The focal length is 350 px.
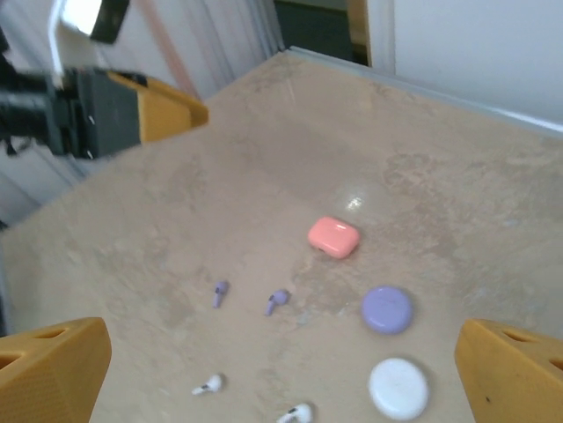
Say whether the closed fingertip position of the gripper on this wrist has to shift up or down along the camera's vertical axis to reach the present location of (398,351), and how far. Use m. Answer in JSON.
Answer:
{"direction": "down", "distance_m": 0.104}

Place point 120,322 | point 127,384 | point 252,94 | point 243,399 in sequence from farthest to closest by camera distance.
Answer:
point 252,94 → point 120,322 → point 127,384 → point 243,399

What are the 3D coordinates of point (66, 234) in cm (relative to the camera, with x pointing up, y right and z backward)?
(-4.4, -36.7, -59.3)

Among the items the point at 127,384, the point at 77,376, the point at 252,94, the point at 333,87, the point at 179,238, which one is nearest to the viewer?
the point at 77,376

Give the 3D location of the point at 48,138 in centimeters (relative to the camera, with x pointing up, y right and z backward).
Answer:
(5.2, -17.0, -25.3)

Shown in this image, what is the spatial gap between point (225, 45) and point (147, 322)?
2.131ft

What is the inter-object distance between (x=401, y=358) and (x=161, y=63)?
721 mm

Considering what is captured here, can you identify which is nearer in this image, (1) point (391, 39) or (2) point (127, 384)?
(2) point (127, 384)

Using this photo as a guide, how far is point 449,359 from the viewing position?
1.046ft

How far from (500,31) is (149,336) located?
25.91 inches

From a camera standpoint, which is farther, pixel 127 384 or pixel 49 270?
pixel 49 270

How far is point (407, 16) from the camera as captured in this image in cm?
63.1

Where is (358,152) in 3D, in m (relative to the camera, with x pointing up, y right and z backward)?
(0.086, 0.121, -0.531)

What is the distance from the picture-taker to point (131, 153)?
70.9cm

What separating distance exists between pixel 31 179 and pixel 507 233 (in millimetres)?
822

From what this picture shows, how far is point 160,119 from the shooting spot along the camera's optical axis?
262 millimetres

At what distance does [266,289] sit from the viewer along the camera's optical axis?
41.9 cm

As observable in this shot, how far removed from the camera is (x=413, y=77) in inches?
27.72

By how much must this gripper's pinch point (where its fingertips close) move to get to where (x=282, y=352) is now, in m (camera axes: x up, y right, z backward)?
(-0.117, 0.003, -0.271)

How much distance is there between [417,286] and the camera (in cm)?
37.1

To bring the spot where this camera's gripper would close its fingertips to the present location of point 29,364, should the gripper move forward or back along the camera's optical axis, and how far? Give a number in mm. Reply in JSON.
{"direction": "back", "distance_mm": 26}

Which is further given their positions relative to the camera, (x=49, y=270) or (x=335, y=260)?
(x=49, y=270)

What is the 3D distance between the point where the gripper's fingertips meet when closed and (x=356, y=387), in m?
0.28

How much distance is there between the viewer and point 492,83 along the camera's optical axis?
0.58 m

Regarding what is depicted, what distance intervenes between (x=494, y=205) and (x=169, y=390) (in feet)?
1.40

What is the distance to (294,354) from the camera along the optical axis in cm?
36.0

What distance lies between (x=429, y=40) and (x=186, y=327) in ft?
2.06
